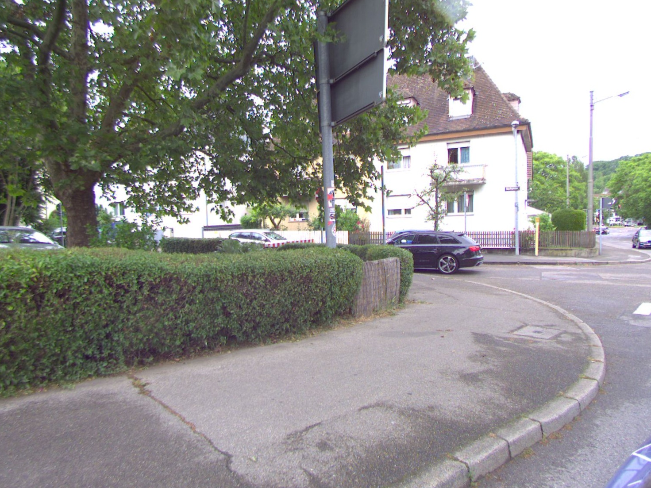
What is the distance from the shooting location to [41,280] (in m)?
3.35

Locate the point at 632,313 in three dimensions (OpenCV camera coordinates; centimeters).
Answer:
(568, 123, 863)

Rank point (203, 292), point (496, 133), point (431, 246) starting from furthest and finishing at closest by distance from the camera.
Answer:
point (496, 133)
point (431, 246)
point (203, 292)

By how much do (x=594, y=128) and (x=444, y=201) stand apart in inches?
448

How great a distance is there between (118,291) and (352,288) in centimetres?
331

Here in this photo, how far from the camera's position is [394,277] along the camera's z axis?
7.59 m

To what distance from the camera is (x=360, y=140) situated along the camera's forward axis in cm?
900

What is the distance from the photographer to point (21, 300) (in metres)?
3.29

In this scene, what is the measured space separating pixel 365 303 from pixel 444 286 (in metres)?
4.59

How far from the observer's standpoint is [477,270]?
628 inches

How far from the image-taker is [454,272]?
15539 millimetres

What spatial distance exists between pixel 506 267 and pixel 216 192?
37.1ft

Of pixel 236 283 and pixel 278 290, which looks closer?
pixel 236 283

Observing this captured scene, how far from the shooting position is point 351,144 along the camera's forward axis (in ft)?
31.4

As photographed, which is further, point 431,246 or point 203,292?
point 431,246

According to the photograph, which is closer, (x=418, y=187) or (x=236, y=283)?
(x=236, y=283)

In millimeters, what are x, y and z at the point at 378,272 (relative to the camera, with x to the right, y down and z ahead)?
(858, 448, 7293)

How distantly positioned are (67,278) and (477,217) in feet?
83.8

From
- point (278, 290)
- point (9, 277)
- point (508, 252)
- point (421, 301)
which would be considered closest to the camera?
point (9, 277)

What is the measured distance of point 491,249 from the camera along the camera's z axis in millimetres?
22447

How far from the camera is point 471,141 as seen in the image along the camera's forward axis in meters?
26.4

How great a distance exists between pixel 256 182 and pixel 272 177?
119 centimetres

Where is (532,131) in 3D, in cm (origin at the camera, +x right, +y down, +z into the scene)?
(1203, -638, 2658)
